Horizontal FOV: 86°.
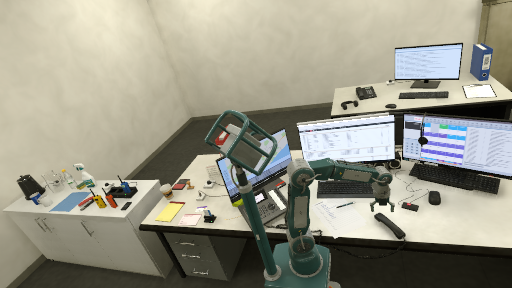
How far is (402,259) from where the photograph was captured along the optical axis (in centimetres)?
215.3

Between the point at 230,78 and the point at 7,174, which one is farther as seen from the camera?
the point at 230,78

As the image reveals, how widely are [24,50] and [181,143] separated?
257.2 cm

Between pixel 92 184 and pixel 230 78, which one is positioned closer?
pixel 92 184

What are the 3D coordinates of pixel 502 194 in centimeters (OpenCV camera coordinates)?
(139.3, 28.5, 156.1)

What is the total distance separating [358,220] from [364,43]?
3480 millimetres

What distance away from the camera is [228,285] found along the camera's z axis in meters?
2.32

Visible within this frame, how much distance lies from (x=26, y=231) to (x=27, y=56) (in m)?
1.92

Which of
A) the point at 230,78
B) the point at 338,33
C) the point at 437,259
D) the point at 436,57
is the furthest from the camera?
the point at 230,78

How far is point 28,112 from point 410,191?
3827 mm

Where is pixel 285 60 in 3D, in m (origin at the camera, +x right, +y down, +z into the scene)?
(0.509, -1.441, 4.767)

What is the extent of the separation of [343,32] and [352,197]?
3307 millimetres

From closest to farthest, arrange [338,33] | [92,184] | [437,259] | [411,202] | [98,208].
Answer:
[411,202] → [437,259] → [98,208] → [92,184] → [338,33]

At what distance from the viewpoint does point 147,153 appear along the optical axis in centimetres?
474.2

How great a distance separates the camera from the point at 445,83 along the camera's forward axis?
9.866 ft

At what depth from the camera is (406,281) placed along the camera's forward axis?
6.566 ft

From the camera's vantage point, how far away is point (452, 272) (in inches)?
77.93

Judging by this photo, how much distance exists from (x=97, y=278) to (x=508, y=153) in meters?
3.44

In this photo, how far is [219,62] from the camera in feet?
16.87

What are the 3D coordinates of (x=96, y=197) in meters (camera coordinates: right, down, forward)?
(-1.307, 0.439, 2.264)

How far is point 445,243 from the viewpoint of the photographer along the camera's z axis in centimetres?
138.9

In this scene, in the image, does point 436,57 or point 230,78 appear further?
point 230,78

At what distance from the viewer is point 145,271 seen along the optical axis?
2.53 m
